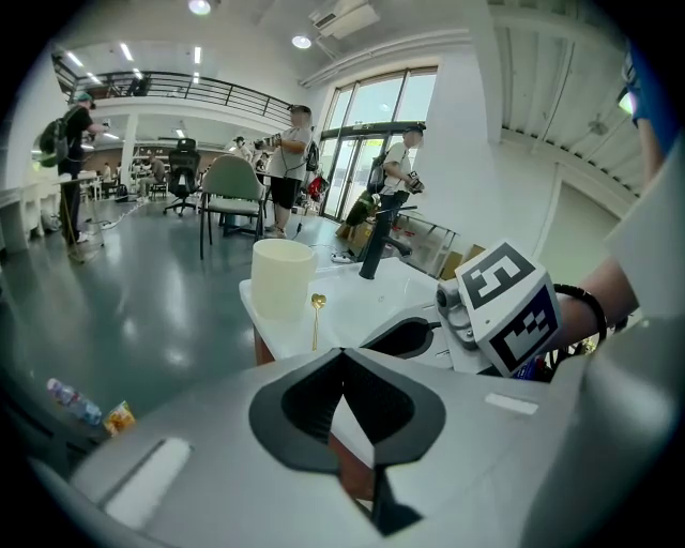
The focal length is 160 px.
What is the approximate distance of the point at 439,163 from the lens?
2.12 m

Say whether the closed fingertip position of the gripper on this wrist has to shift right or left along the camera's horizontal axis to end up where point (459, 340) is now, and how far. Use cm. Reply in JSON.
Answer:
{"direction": "right", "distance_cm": 9.3}

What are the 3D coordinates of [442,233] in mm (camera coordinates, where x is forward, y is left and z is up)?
(2133, -1531, 534)

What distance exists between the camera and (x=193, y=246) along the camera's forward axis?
1.20 meters

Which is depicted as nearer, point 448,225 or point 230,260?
point 230,260

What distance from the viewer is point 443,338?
12.8 cm

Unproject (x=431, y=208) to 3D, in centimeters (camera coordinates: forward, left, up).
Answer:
(235.9, -152.3, 101.9)

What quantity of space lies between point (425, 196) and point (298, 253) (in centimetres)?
289.2

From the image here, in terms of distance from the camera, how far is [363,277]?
0.43m

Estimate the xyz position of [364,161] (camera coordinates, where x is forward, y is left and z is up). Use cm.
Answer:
(348.0, -60.4, 265.9)

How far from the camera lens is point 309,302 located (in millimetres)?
284

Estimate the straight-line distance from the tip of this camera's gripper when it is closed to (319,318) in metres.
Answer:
0.16

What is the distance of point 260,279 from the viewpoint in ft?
0.63

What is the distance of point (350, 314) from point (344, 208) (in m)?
4.17

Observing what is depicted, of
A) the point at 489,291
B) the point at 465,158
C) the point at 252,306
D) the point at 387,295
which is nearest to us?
the point at 489,291

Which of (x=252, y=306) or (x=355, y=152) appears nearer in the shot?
(x=252, y=306)

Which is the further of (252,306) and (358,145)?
(358,145)

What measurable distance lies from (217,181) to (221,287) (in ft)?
2.32

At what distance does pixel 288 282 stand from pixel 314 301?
0.09 metres

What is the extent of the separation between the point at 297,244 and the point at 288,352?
0.512ft

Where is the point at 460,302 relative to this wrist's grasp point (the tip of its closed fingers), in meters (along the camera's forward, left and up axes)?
(0.018, -0.105, 0.023)

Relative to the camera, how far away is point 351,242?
2.82 meters

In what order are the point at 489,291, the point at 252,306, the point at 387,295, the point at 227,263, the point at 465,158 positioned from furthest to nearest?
1. the point at 465,158
2. the point at 227,263
3. the point at 387,295
4. the point at 252,306
5. the point at 489,291

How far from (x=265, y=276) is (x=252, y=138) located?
22.531 ft

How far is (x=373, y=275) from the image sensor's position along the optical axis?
432mm

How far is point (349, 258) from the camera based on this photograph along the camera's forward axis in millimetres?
1991

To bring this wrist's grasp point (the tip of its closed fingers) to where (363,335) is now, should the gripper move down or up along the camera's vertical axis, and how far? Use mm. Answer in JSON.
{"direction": "down", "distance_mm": 60}
